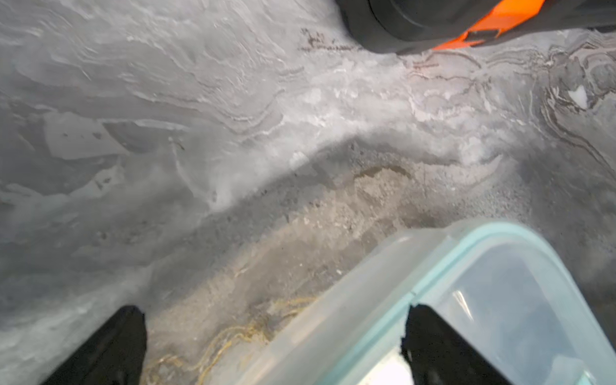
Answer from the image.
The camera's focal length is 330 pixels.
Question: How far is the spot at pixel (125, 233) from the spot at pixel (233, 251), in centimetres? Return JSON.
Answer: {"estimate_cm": 5.0}

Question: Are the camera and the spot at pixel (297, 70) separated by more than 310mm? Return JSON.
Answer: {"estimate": false}

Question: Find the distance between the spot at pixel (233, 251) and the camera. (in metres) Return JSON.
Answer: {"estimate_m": 0.166}

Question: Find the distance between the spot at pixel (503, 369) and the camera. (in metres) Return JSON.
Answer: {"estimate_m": 0.217}

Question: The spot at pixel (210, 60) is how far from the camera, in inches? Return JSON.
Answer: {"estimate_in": 6.5}

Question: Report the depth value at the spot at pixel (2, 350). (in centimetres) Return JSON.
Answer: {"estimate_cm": 12.9}

